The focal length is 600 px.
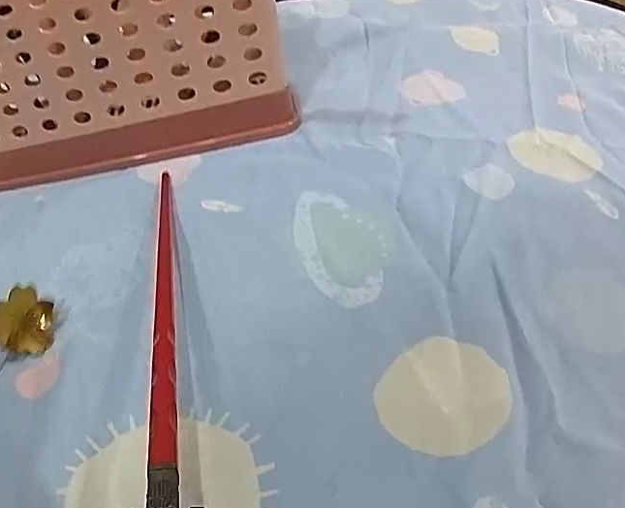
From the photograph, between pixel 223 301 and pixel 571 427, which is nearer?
pixel 571 427

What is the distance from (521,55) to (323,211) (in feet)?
0.72

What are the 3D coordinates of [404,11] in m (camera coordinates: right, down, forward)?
(0.078, -0.188, 0.437)

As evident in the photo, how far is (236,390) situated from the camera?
19.5cm

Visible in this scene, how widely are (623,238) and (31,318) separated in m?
0.25

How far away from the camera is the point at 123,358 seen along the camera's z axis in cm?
20.9

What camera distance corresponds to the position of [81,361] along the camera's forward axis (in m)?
0.21

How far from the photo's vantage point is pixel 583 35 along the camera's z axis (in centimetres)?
40.1

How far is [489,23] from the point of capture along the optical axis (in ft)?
1.37

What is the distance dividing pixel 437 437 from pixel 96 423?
112mm

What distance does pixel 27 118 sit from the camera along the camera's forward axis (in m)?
0.30

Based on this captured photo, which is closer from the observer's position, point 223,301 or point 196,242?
point 223,301

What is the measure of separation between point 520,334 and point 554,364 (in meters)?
0.02

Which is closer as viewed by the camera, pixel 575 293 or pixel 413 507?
pixel 413 507

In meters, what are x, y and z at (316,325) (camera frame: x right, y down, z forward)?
(0.001, 0.025, 0.216)

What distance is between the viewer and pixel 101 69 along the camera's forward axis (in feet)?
0.94

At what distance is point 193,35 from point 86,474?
21.6 cm

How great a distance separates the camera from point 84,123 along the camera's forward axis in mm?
304

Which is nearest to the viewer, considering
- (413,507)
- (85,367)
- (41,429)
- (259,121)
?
(413,507)

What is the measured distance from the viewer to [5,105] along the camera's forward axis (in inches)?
11.51

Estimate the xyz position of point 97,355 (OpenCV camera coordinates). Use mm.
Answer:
(-79, 37, 211)

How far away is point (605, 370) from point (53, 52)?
28.4 cm

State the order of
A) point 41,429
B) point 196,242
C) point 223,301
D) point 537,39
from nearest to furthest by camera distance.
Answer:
point 41,429 → point 223,301 → point 196,242 → point 537,39
